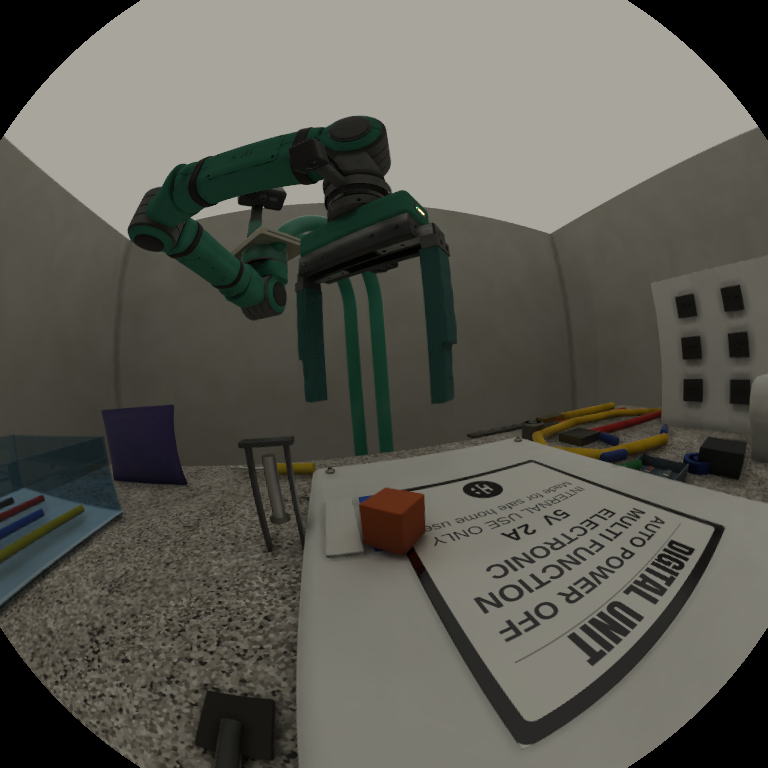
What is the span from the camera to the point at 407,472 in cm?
48.6

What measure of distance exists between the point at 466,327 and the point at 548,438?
4.877ft

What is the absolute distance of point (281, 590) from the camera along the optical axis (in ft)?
0.75

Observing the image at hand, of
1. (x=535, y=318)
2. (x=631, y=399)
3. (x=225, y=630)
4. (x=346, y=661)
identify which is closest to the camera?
(x=346, y=661)

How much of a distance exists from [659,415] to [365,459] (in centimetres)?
108.0

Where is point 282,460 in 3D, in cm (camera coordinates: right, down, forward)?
(-71.9, 54.2, 180.0)

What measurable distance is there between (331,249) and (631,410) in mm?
1163

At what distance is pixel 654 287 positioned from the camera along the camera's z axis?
0.56 metres

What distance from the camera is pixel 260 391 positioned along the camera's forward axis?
1766 millimetres

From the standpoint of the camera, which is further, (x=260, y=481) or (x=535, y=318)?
(x=535, y=318)

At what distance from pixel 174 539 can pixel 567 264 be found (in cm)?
323.8

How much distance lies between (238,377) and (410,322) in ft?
4.27

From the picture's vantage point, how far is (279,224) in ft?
5.77

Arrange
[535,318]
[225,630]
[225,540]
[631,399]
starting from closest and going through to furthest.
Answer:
[225,630] → [225,540] → [631,399] → [535,318]

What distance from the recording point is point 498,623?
5.07 inches

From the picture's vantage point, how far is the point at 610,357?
1.85 meters

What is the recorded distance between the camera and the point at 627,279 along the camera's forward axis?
1.52 meters

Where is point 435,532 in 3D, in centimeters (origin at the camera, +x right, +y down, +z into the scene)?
(5.8, 16.6, 27.3)

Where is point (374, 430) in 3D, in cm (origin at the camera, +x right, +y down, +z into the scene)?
(-6.8, 33.1, 193.1)

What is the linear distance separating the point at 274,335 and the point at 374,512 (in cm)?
177.0

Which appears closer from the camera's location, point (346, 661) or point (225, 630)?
point (346, 661)

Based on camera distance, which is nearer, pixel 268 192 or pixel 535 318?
pixel 268 192

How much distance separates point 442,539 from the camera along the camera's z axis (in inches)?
10.10
